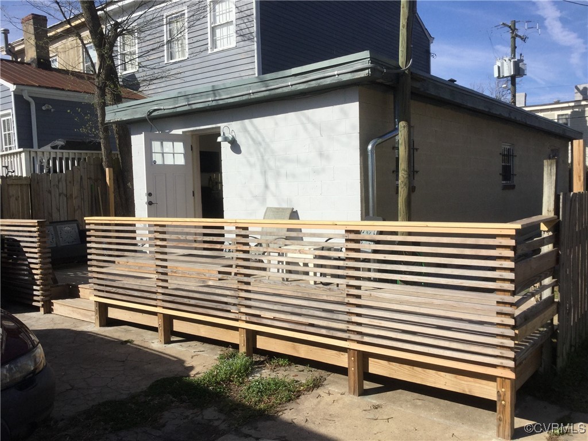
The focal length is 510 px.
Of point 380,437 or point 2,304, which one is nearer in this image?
point 380,437

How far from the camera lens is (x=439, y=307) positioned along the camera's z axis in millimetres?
3426

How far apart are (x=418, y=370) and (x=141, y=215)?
595cm

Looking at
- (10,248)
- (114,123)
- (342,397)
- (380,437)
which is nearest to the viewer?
(380,437)

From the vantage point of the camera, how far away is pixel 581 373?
4.05 meters

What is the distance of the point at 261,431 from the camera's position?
3.39 m

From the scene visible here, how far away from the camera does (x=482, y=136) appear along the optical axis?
9344 millimetres

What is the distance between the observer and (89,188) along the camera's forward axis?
1052 cm

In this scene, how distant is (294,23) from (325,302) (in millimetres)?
9758

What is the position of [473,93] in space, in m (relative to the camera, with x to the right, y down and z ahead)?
(2.93, -2.07, 8.26)

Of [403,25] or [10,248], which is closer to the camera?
[403,25]

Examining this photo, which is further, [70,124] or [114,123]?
[70,124]

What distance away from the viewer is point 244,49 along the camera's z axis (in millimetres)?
11484

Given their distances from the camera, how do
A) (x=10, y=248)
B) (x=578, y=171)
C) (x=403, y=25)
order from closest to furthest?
(x=578, y=171) → (x=403, y=25) → (x=10, y=248)

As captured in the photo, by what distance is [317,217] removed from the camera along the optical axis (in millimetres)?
6723

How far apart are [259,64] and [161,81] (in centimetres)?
365

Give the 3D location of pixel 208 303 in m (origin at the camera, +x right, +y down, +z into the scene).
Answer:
(-0.81, 0.79, 4.83)

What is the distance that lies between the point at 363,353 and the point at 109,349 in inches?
110

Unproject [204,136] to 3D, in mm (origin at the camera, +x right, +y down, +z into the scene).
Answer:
(-1858, -1751, 10531)

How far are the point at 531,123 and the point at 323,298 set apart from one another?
8.82m

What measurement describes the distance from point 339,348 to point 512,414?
1378mm

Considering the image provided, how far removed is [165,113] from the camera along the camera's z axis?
796 cm

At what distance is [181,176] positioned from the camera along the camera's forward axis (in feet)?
27.8
